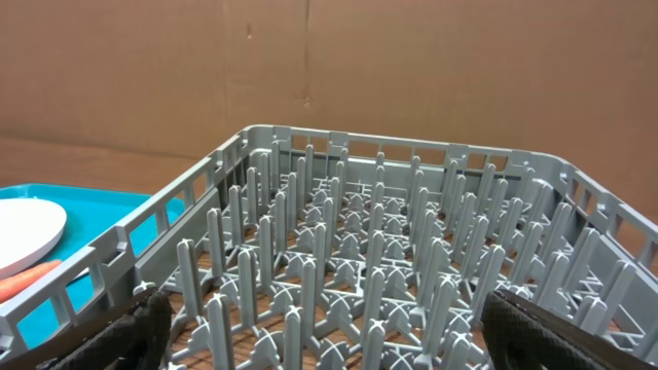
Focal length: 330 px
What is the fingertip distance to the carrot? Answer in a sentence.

The gap from the gripper tips to the carrot is around 0.371 meters.

